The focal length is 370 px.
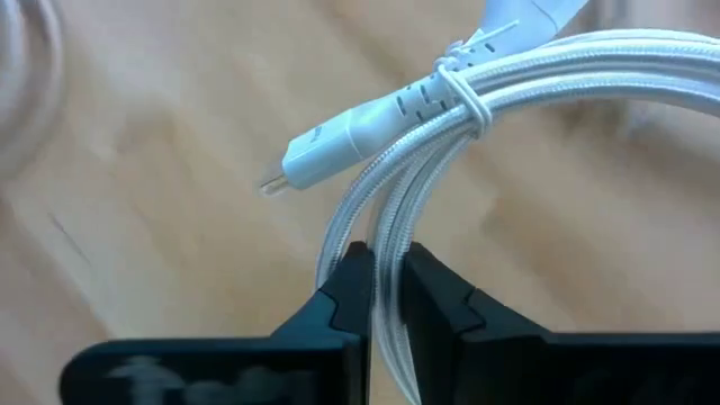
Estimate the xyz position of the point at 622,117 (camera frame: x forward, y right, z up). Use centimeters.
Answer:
(17.3, 12.6, 4.1)

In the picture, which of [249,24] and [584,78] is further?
[249,24]

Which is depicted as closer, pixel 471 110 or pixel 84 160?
pixel 471 110

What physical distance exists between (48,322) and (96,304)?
24mm

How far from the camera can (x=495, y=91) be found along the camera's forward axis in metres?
0.082

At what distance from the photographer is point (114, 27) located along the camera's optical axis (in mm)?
187

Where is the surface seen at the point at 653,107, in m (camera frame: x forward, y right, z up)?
(0.173, 0.140, 0.045)

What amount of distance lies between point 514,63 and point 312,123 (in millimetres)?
113

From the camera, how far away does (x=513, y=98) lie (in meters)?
0.081

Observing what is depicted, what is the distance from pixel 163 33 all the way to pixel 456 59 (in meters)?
0.167

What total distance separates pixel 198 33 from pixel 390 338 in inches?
6.93

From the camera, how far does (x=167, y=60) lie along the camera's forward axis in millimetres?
184

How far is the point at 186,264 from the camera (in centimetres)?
17.3

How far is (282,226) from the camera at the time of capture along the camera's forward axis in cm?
17.3

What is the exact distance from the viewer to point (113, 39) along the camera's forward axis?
0.610ft

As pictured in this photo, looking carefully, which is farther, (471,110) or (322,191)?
(322,191)

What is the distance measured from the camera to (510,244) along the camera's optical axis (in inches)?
6.65

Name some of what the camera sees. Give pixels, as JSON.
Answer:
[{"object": "coiled white braided USB cable", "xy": [506, 79]}]
